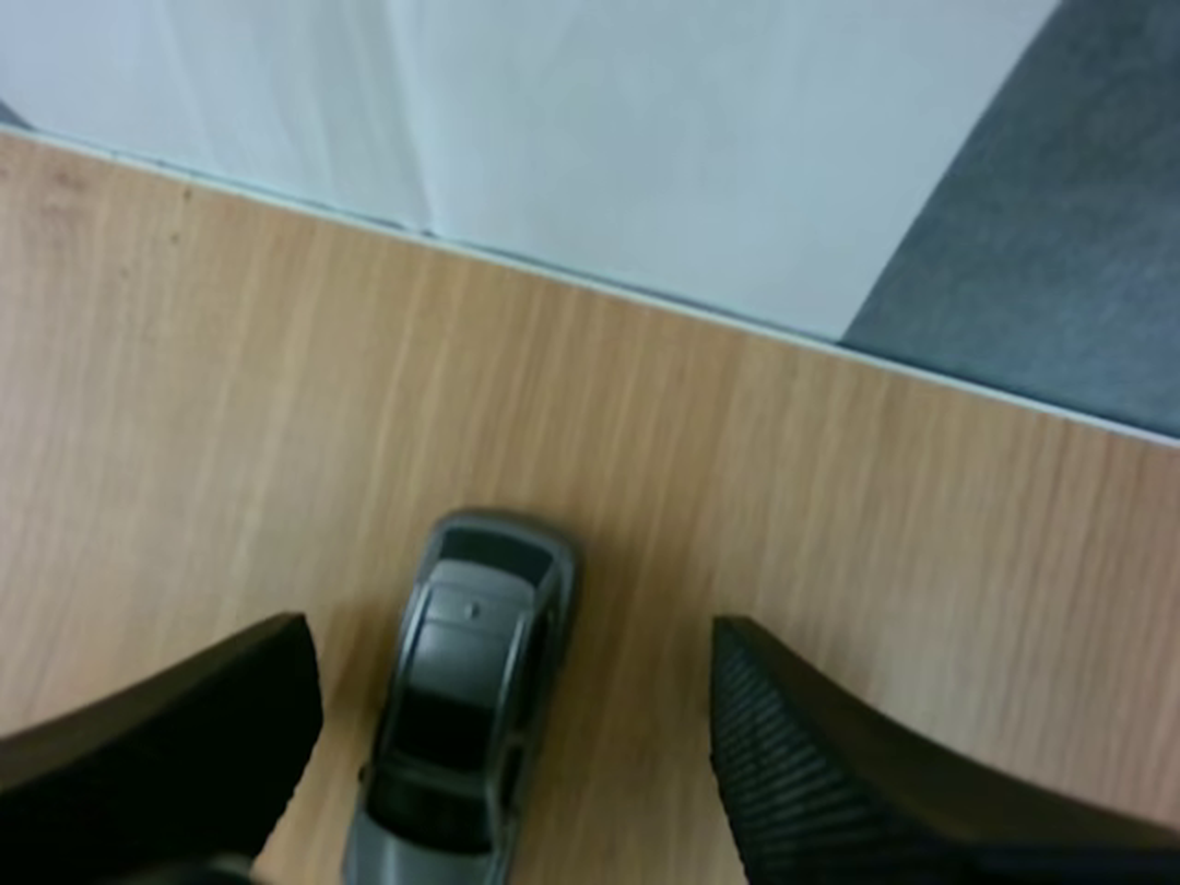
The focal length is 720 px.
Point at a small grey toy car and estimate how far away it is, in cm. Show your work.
Location: (461, 701)
Edge pixels: (389, 689), (541, 728)
Apparent size = sqrt((541 - 389)^2 + (728 - 689)^2) = 157 px
Physical size ≈ 2.3 cm
Distance = focal length * physical size / apparent size = 720 * 2.3 / 157 = 10.5 cm
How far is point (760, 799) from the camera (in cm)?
8.8
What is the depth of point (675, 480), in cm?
11.5
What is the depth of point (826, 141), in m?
0.095
